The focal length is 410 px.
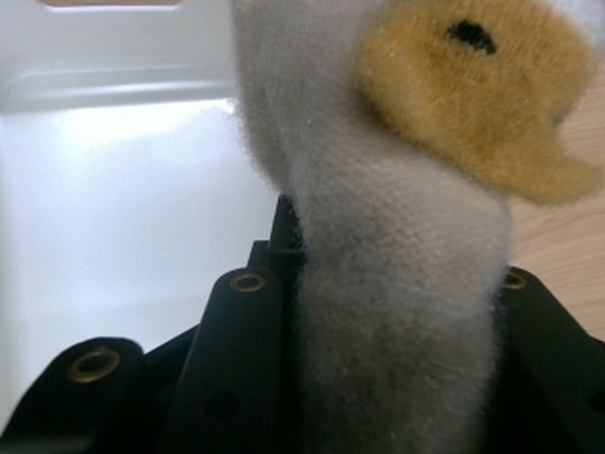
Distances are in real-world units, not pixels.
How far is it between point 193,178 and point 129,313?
0.313 feet

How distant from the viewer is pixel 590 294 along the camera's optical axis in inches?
12.78

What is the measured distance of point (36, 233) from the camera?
25.8 centimetres

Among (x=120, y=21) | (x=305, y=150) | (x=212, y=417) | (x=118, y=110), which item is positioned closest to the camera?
(x=212, y=417)

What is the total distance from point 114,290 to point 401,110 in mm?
248

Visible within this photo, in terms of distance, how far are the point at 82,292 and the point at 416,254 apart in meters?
0.253

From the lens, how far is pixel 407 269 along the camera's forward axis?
2.50 inches

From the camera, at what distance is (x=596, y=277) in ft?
1.073

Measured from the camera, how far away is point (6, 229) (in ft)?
0.833

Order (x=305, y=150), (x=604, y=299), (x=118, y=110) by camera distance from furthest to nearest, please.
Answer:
(x=604, y=299) → (x=118, y=110) → (x=305, y=150)

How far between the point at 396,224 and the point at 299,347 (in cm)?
2.7

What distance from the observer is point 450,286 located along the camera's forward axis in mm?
64

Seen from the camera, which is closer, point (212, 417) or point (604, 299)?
point (212, 417)

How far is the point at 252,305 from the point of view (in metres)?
0.074

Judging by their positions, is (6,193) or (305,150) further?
(6,193)

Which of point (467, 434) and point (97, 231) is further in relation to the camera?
point (97, 231)

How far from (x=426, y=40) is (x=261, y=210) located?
22.8 cm

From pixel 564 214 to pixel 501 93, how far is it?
1.063ft

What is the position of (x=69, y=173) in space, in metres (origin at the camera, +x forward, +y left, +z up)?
(0.264, 0.146, 0.034)

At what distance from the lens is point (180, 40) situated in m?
0.266

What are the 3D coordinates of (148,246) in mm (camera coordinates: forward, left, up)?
(270, 99, -13)

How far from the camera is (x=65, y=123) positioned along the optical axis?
26.7 centimetres

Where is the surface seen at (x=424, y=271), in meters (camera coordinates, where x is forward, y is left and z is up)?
(0.063, -0.019, -0.007)
